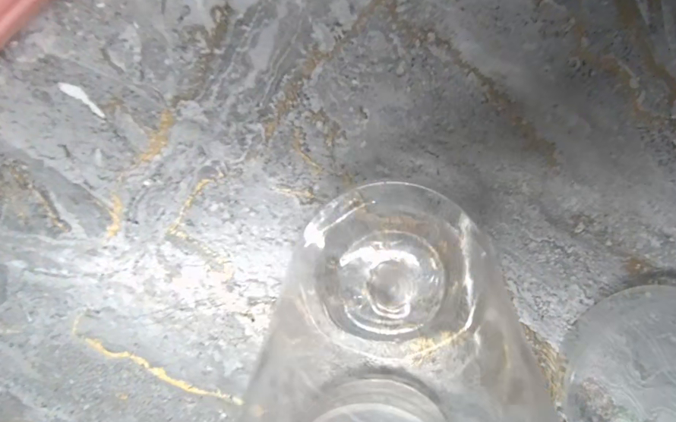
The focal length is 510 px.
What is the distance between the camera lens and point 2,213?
0.613ft

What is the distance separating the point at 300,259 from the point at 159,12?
0.083m

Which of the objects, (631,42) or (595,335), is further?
(595,335)

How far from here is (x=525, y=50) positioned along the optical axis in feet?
0.502

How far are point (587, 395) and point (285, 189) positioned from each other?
0.131 metres

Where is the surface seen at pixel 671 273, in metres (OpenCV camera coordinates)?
(0.117, 0.020, 0.163)

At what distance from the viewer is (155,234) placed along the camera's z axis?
18.2 cm

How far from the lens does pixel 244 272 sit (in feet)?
0.595

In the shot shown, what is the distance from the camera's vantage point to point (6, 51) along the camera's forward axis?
17.4cm

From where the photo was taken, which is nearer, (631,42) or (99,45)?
(631,42)

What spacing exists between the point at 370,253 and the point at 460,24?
73mm

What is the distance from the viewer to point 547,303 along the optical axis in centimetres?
17.1

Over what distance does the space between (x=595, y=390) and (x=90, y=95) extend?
197mm

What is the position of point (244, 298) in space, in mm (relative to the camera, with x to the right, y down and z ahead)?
(-31, 29, 184)

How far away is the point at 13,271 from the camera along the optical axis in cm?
19.2

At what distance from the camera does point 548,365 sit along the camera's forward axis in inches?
6.93

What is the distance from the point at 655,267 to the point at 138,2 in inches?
7.28

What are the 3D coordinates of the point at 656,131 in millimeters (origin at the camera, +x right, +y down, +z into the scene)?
(103, -24, 153)

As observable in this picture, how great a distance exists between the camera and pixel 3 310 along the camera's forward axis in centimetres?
19.6

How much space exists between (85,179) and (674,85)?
0.630ft
